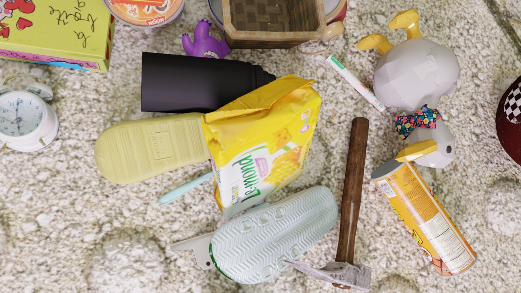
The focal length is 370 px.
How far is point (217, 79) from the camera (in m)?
0.527
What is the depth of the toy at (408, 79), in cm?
66.0
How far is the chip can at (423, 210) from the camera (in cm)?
66.9
